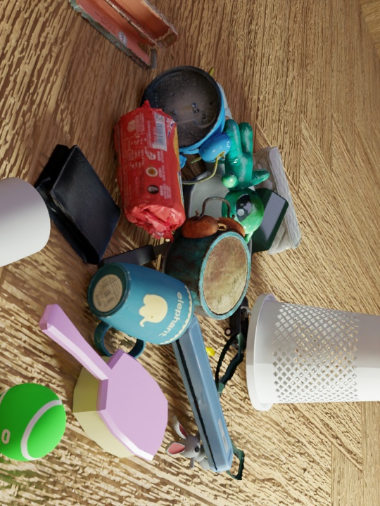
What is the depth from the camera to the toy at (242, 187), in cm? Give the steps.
Edge pixels: (251, 126), (245, 239)
Real size across the line of sight ≈ 16.8 cm
Size in the image = √((251 − 245)² + (239 − 126)²) = 113 px
Focal length ≈ 650 px
Distance = focal length × real size ÷ size in the image = 650 × 16.8 ÷ 113 = 96.6 cm
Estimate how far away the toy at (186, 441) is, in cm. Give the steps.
Edge pixels: (172, 416), (209, 469)
Real size across the line of sight ≈ 8.2 cm
Size in the image = √((209 − 172)² + (469 − 416)²) = 65 px
Distance = focal length × real size ÷ size in the image = 650 × 8.2 ÷ 65 = 82.0 cm
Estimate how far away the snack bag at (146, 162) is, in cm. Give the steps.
Edge pixels: (144, 103), (158, 239)
Real size across the line of sight ≈ 17.0 cm
Size in the image = √((158 − 144)² + (239 − 103)²) = 137 px
Distance = focal length × real size ÷ size in the image = 650 × 17.0 ÷ 137 = 80.7 cm
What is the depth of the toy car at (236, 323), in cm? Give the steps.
Edge pixels: (246, 297), (239, 350)
Real size across the line of sight ≈ 8.4 cm
Size in the image = √((246 − 239)² + (350 − 297)²) = 53 px
Distance = focal length × real size ÷ size in the image = 650 × 8.4 ÷ 53 = 103.0 cm
